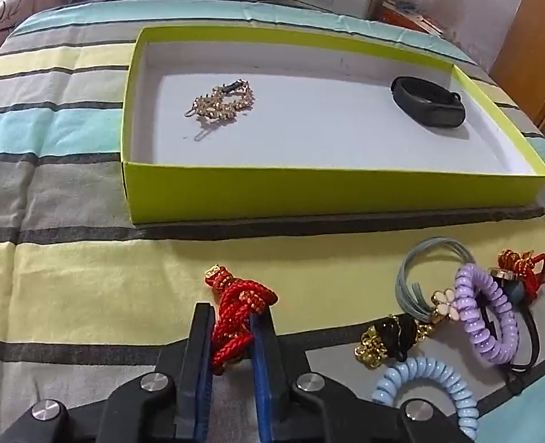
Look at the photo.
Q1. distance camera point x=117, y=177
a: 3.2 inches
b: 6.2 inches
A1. b

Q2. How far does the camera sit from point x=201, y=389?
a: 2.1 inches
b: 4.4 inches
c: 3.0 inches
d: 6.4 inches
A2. c

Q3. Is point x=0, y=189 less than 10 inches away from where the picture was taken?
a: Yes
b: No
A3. a

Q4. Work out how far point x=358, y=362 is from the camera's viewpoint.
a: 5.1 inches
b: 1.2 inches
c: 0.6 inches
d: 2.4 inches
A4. a

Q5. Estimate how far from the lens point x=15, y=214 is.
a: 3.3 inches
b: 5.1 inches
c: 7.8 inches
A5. b

